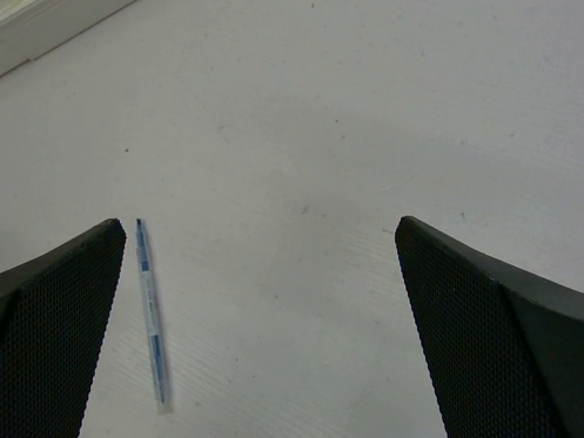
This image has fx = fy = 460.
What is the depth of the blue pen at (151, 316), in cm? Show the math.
Actual size ≈ 14.1 cm
Endpoints: (138, 218), (164, 406)
Apparent size = √((164 − 138)² + (406 − 218)²) = 190 px
Distance from the camera = focal length × actual size / apparent size = 460 × 14.1 / 190 = 34.1 cm
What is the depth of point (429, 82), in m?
0.363
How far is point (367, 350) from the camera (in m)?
0.310
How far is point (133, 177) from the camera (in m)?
0.395
